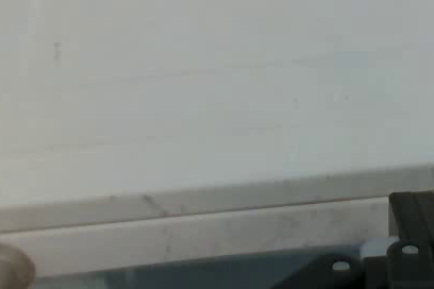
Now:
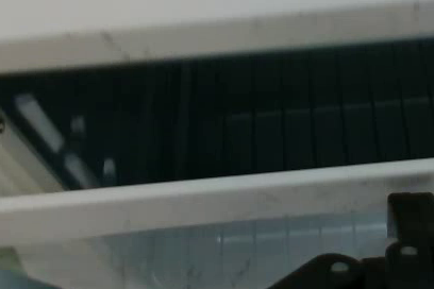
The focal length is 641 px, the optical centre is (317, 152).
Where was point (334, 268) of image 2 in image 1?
on the gripper
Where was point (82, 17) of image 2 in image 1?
[121, 193]
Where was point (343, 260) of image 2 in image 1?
on the gripper
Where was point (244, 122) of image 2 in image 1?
hidden
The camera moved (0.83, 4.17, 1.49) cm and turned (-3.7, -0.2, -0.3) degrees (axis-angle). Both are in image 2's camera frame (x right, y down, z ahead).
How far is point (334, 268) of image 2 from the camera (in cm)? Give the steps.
Same point in image 1: it moves with the camera, so can't triangulate
Estimated depth ≈ 14.1 cm
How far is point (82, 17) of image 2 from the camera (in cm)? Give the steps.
Same point in image 1: (121, 193)
Lens distortion: small
Corrected for the turn = (121, 193) rotated by (3.7, 0.2, 0.3) degrees = (124, 151)
Parallax in y = 151 - 17 = 134 px
Pixels from centre = 151 - 152 = -1 px
Depth = (focal length * move down - pixels from centre * move ahead) / parallax = (641 * 4.17 - (-1) * 1.49) / 134 = (2672.97 - (-1.49)) / 134 = 2674.46 / 134 = 20.0 cm
